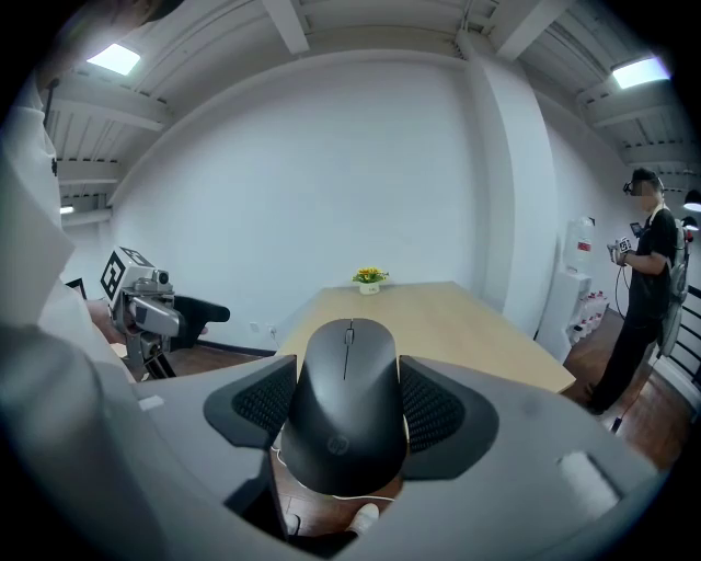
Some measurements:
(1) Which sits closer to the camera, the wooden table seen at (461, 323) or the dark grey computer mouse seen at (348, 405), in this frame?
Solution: The dark grey computer mouse is the nearer one.
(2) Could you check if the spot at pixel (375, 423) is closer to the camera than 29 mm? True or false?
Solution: False.
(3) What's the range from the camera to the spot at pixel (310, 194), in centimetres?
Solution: It's about 107.4 cm away.
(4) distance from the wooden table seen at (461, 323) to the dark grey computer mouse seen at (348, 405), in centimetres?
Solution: ~77.0 cm
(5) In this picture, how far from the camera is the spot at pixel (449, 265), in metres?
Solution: Looks like 1.160 m.
